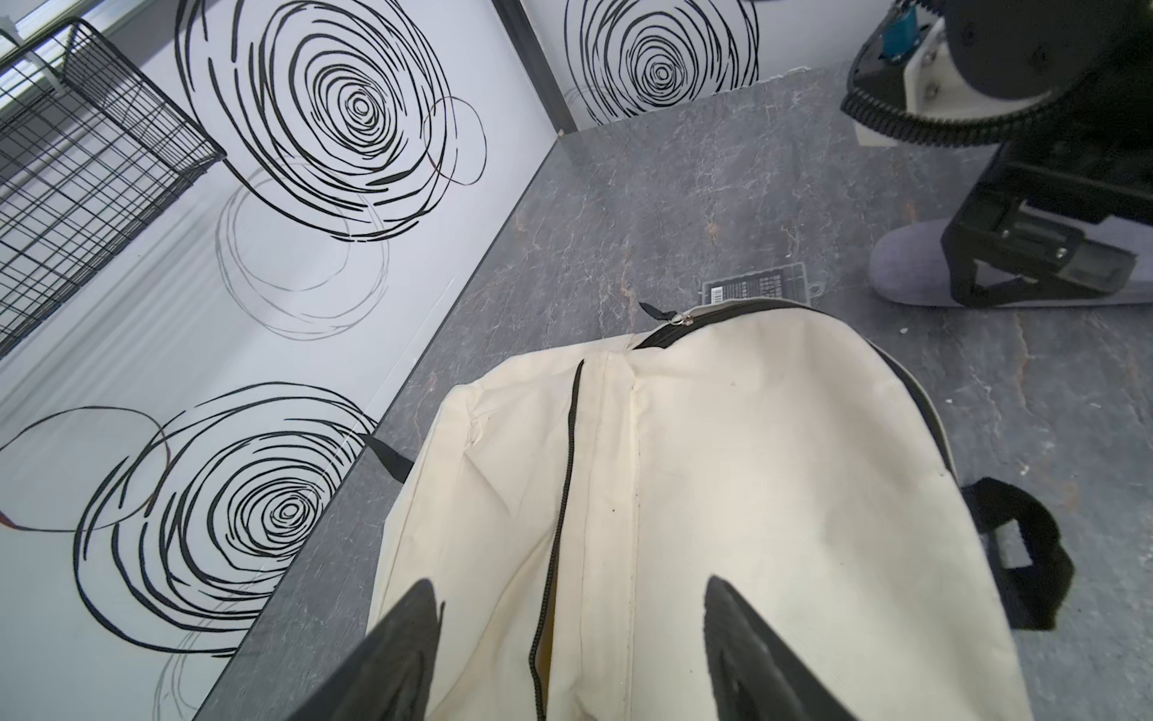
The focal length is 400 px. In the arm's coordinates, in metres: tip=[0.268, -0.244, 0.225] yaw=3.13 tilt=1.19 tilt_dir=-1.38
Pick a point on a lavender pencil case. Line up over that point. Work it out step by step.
Lavender pencil case: at (904, 261)
Where the gripper would land: (734, 664)
Gap right in the picture ≈ 0.178 m
Gap up in the picture ≈ 0.217 m
Picture right, in the arm's axes = (cos(yaw), sin(yaw)) = (cos(3.13), sin(3.13)) = (-1.000, 0.012)
Picture up, in the arm's axes = (-sin(yaw), cos(yaw)) = (-0.012, -1.000)
Move = gap right * picture right + gap up * picture up = 0.178 * (-1.000, 0.012) + 0.217 * (-0.012, -1.000) = (-0.181, -0.215) m
Goal = tip + move = (0.268, -0.244) + (-0.181, -0.215) = (0.087, -0.459) m
Distance to move = sqrt((-0.181)^2 + (-0.215)^2) = 0.281 m
Already lined up (within 0.02 m)? 0.281 >= 0.02, so no
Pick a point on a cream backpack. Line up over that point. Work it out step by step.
Cream backpack: at (749, 469)
Where the gripper would land: (734, 664)
Gap right in the picture ≈ 0.040 m
Gap up in the picture ≈ 0.088 m
Picture right, in the arm's axes = (cos(yaw), sin(yaw)) = (cos(3.13), sin(3.13)) = (-1.000, 0.012)
Picture up, in the arm's axes = (-sin(yaw), cos(yaw)) = (-0.012, -1.000)
Move = gap right * picture right + gap up * picture up = 0.040 * (-1.000, 0.012) + 0.088 * (-0.012, -1.000) = (-0.041, -0.088) m
Goal = tip + move = (0.268, -0.244) + (-0.041, -0.088) = (0.227, -0.332) m
Distance to move = sqrt((-0.041)^2 + (-0.088)^2) = 0.097 m
Already lined up (within 0.02 m)? 0.097 >= 0.02, so no
